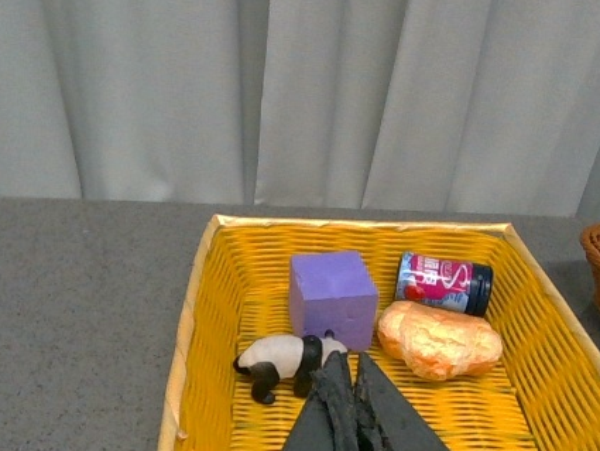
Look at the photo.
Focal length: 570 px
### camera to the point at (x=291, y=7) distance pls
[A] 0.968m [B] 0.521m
B

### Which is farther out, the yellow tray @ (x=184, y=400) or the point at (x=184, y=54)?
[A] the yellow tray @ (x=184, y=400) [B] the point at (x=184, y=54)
B

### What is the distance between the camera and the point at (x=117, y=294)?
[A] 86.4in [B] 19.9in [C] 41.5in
B

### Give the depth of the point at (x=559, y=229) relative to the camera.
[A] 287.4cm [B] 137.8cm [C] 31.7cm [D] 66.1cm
D

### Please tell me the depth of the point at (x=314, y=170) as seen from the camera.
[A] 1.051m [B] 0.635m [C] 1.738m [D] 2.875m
B

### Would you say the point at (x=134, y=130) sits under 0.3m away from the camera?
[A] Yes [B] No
B

